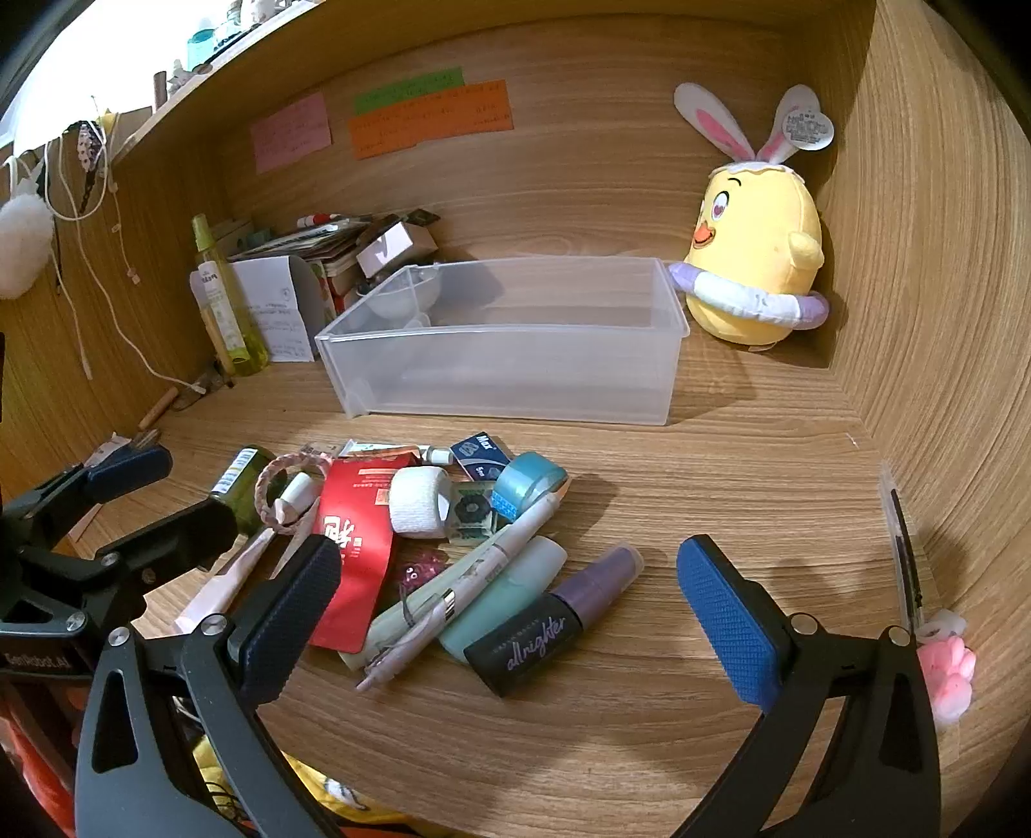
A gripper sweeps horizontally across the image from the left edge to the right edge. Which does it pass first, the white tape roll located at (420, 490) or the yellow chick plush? the white tape roll
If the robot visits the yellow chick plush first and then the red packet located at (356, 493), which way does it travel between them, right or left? left
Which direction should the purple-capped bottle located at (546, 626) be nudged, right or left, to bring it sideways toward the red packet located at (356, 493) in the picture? left
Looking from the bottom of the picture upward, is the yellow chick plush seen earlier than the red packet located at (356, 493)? no
